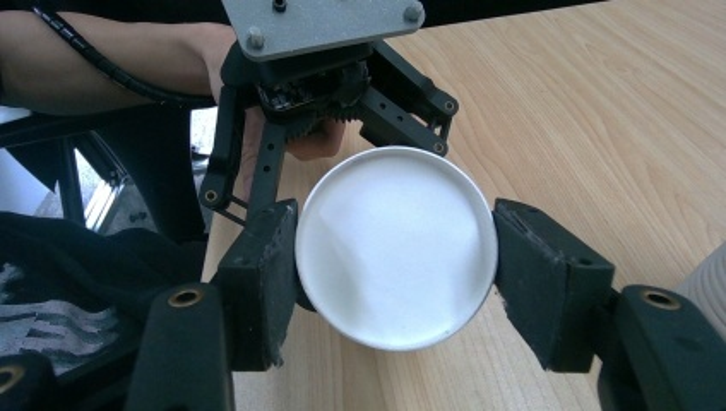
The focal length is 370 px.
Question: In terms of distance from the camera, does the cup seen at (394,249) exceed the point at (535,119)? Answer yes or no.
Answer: no

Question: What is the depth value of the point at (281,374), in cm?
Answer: around 20.1 centimetres

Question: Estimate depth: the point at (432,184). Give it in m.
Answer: around 0.093 metres

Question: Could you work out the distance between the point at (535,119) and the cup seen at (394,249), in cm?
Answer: around 29.5 centimetres

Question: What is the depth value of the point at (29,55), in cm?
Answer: around 26.5 centimetres

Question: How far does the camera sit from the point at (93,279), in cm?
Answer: around 30.3 centimetres

